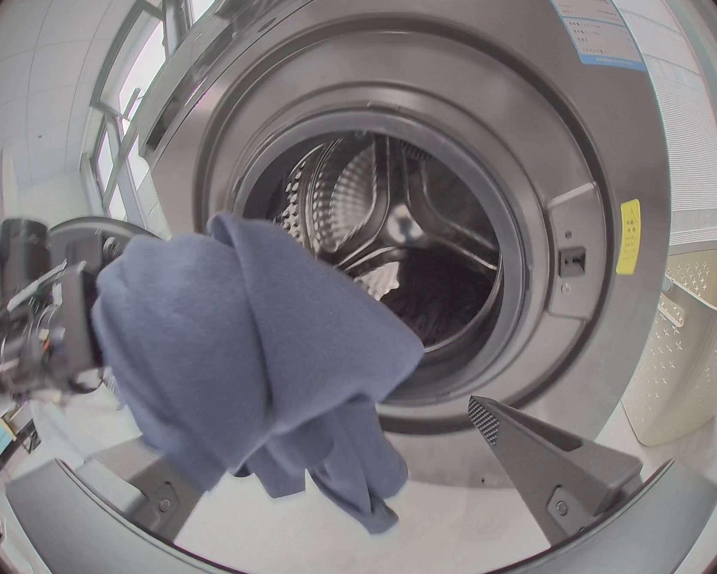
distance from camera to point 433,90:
11.7cm.
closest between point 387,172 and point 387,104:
Point 387,104.
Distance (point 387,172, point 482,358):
37.2cm.
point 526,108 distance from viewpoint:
9.8cm.
